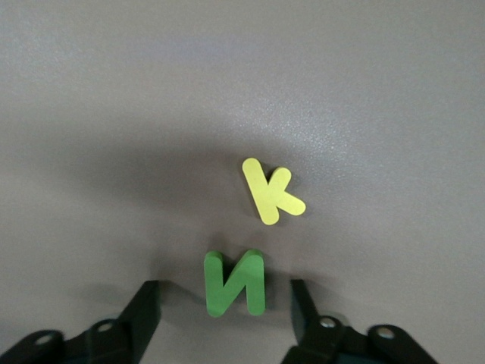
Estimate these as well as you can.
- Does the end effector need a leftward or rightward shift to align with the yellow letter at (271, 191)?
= right
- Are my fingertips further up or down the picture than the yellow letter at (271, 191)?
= down
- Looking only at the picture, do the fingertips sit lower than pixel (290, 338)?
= no
